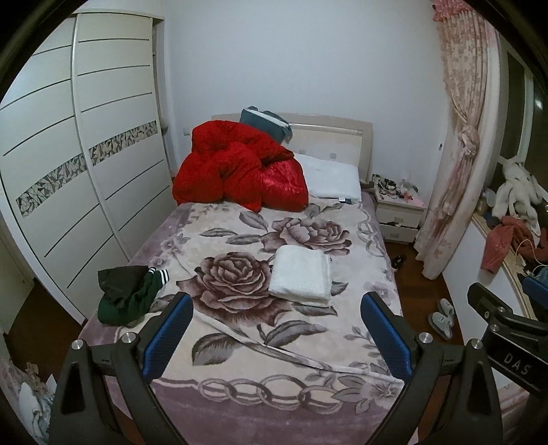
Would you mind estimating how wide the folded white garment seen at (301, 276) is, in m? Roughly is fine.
0.27 m

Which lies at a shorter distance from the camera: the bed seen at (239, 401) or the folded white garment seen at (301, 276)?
the bed

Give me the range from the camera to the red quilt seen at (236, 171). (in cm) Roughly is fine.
139 cm

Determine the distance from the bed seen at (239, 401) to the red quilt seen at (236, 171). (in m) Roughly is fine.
1.31 m

